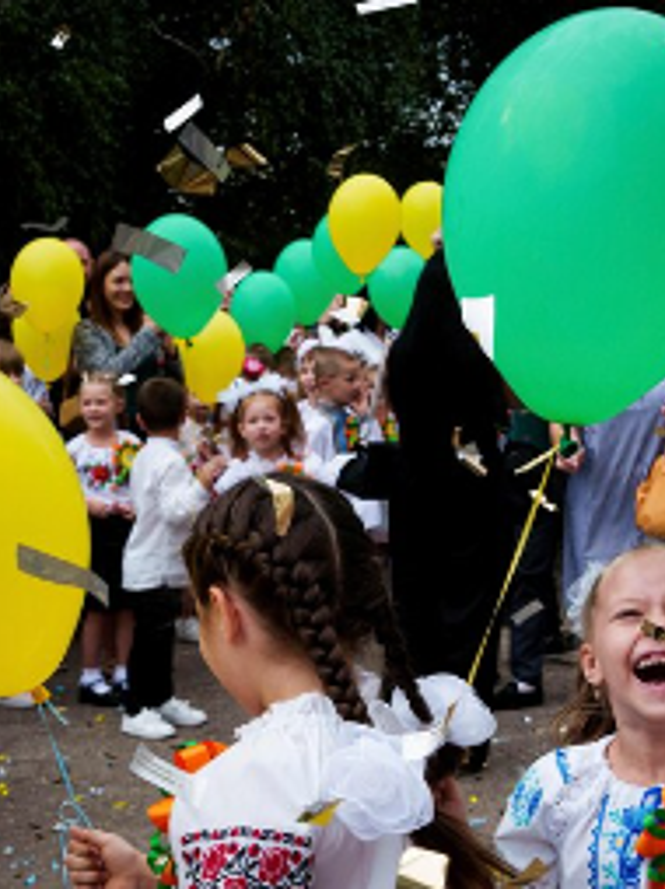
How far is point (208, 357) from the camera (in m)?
7.285
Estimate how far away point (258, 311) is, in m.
8.281
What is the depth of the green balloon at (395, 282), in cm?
825.8
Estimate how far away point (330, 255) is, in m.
8.824
